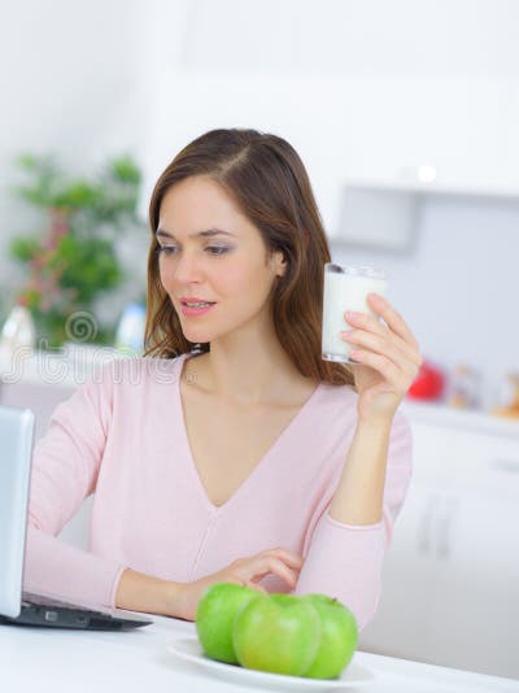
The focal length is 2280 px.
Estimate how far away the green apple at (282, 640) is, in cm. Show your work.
Endpoints: (231, 635), (320, 635)
Physical size ≈ 8.2 cm
Apparent size = 320 - 231 = 89 px
Distance from the camera = focal length × physical size / apparent size = 2280 × 8.2 / 89 = 210.1 cm
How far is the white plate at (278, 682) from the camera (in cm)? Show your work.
Endpoints: (169, 651), (370, 681)
Physical size ≈ 18.9 cm
Apparent size = √((370 - 169)² + (681 - 651)²) = 203 px
Distance from the camera = focal length × physical size / apparent size = 2280 × 18.9 / 203 = 212.3 cm
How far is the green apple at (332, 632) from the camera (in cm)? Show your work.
Endpoints: (328, 596), (332, 680)
Physical size ≈ 7.8 cm
Apparent size = √((332 - 328)² + (680 - 596)²) = 84 px
Distance from the camera = focal length × physical size / apparent size = 2280 × 7.8 / 84 = 211.7 cm
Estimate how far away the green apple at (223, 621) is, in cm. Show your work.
Endpoints: (235, 583), (210, 659)
Physical size ≈ 7.5 cm
Apparent size = √((235 - 210)² + (659 - 583)²) = 80 px
Distance from the camera = focal length × physical size / apparent size = 2280 × 7.5 / 80 = 213.8 cm
